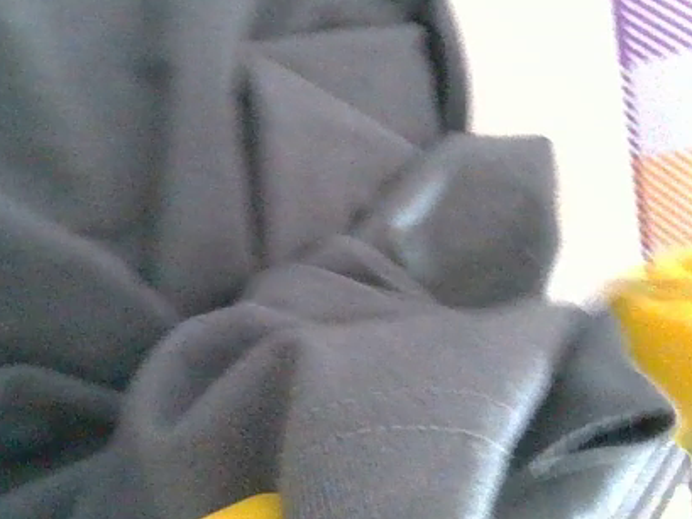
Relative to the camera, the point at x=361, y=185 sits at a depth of 9.1 in.
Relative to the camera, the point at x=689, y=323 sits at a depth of 6.5 in.
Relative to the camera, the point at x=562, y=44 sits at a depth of 19.2 in.
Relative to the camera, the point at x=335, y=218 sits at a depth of 8.5 in.
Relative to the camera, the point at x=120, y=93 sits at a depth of 7.4 in.
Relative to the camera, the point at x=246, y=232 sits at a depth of 7.4 in.
